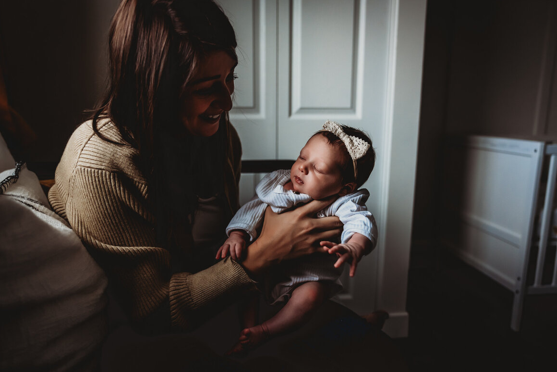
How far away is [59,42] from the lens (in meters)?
0.94

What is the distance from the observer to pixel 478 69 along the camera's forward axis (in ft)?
6.01

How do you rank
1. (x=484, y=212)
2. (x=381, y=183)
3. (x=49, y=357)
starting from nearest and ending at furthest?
(x=49, y=357) < (x=381, y=183) < (x=484, y=212)

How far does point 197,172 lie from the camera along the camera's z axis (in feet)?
1.90

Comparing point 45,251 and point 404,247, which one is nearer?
point 45,251

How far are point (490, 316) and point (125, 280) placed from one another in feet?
4.85

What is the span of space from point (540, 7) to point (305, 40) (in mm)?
1842

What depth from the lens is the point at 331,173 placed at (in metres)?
0.48

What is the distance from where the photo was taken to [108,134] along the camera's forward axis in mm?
499

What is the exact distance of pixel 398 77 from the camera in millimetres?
947

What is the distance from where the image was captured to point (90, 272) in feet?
1.51

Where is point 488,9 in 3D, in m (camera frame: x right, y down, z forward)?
(1.06, -0.89, 1.77)

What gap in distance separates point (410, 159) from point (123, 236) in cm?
86

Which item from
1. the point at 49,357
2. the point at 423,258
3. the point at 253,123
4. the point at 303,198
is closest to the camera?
the point at 49,357

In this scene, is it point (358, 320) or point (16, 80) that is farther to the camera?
point (16, 80)

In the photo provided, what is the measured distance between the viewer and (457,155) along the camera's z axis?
176 cm

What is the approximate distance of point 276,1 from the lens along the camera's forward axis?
2.35 ft

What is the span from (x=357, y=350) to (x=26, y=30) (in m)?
1.10

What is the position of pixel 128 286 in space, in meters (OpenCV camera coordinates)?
(-0.22, 0.15, 0.51)

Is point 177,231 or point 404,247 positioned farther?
point 404,247

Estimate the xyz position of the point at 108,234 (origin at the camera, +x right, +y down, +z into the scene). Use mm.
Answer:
(-242, 69, 496)

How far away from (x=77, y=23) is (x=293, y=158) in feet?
2.24

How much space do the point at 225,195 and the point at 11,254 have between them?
13.9 inches
